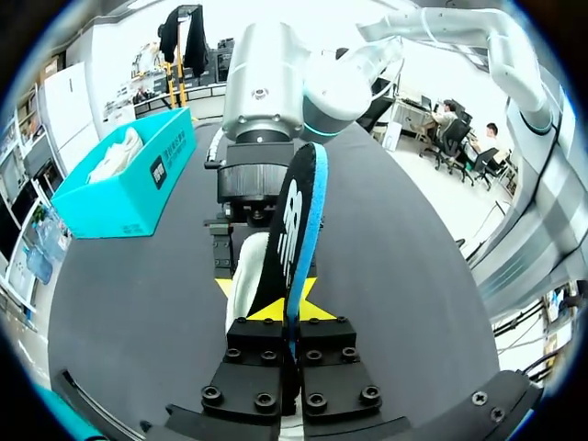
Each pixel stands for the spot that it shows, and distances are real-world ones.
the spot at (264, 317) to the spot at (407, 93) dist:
382.1 centimeters
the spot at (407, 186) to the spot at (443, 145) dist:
282.3 centimeters
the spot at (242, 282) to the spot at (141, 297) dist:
19.8 centimeters
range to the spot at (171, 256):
27.7 centimeters
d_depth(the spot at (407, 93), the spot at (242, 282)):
215.9 centimeters
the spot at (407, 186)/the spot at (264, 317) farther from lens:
the spot at (407, 186)
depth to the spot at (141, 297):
22.1 centimeters
